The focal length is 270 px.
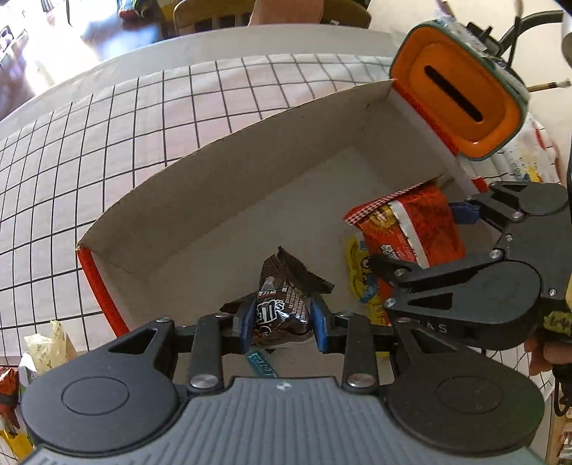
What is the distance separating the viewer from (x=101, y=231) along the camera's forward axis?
0.431 feet

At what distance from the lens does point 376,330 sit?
93 millimetres

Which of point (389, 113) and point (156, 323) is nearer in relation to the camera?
point (156, 323)

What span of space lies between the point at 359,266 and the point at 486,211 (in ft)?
0.405

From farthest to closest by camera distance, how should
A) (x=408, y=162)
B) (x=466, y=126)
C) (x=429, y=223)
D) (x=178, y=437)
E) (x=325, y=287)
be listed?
(x=466, y=126)
(x=408, y=162)
(x=325, y=287)
(x=429, y=223)
(x=178, y=437)

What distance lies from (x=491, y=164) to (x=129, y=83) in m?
0.574

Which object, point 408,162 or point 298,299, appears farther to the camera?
point 408,162

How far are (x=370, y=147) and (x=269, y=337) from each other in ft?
0.759

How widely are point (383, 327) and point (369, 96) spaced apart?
195 mm

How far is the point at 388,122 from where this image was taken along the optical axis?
229 mm

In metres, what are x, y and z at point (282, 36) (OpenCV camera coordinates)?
(-0.002, -0.333, 0.353)

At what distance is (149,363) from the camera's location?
0.205 feet

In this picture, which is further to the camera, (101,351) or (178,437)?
(101,351)

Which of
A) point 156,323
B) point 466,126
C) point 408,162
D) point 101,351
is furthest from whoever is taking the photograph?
point 466,126

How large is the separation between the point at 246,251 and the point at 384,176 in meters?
0.172

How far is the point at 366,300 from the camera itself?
0.229 metres

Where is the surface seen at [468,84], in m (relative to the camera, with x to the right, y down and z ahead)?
(0.224, -0.186, 0.228)

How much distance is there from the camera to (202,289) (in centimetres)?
22.3

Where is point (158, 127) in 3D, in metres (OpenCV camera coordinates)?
(-0.146, -0.129, 0.270)

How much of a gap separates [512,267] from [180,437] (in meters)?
0.146

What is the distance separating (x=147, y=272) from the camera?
21.3 cm

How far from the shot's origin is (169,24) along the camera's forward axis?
1193mm

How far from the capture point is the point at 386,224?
0.185m
